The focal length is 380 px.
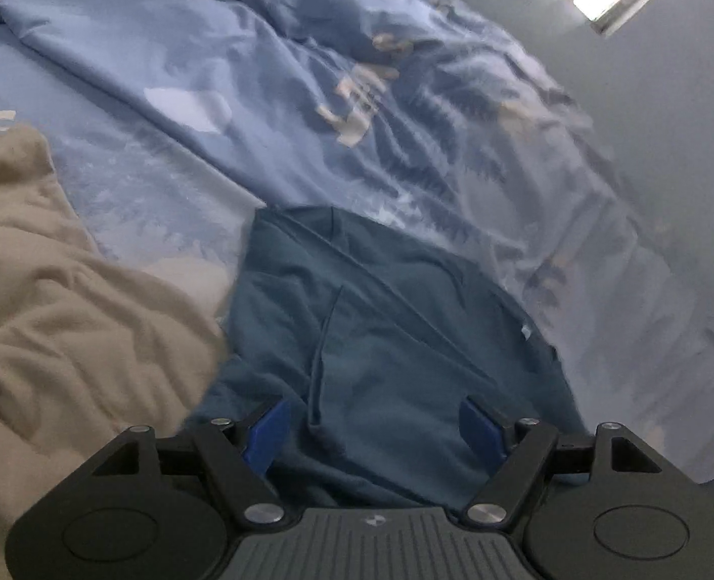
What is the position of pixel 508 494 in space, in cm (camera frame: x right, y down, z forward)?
(3.0, 4.0, 6.2)

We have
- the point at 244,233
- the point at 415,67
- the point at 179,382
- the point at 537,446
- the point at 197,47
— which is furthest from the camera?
the point at 415,67

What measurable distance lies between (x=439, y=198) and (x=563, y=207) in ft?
0.762

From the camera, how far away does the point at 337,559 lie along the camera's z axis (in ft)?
0.147

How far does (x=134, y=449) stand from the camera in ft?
0.254

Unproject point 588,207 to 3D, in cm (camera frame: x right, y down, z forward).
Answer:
(39.3, -14.7, 54.8)

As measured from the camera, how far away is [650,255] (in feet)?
2.093

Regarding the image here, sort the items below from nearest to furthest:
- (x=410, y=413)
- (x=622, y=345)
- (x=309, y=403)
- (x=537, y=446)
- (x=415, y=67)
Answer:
(x=537, y=446) < (x=309, y=403) < (x=410, y=413) < (x=415, y=67) < (x=622, y=345)

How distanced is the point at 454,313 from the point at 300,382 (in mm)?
174

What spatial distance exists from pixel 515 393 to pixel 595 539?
0.305 meters

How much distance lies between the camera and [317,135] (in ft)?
1.315

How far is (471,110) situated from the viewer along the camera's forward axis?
501 millimetres

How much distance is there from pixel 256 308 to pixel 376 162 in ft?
0.922

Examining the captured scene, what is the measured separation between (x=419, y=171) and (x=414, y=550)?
0.450 metres

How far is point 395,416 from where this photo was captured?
21.0 cm

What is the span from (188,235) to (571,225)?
54.8 cm

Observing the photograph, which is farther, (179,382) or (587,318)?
(587,318)

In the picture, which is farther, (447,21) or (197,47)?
(447,21)

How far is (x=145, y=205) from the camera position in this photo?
0.766 feet

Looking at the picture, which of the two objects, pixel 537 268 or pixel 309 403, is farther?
pixel 537 268

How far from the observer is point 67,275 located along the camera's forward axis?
14.3 cm

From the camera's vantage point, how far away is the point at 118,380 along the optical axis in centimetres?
12.9

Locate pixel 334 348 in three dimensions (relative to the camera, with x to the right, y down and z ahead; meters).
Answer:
(-0.013, 0.034, 0.220)
